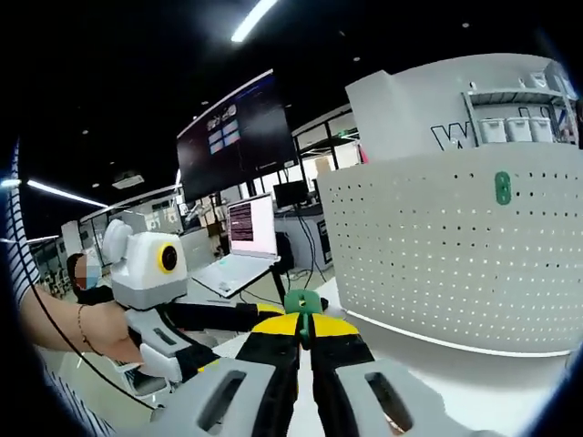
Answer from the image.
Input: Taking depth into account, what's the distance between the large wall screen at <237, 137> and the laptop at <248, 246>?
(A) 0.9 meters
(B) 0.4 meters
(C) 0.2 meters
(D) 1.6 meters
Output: (B) 0.4 meters
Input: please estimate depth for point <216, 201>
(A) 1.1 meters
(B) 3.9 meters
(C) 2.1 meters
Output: (B) 3.9 meters
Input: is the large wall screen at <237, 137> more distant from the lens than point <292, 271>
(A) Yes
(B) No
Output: (B) No
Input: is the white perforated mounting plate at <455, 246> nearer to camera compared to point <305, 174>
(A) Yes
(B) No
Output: (A) Yes
